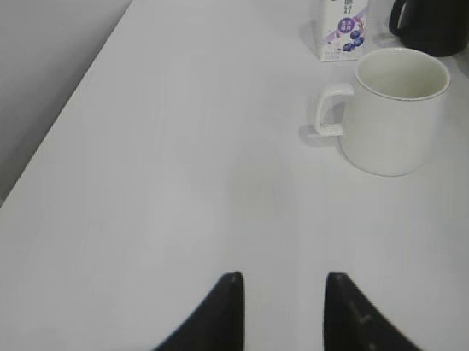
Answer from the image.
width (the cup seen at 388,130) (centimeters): 10
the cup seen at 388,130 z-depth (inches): 14
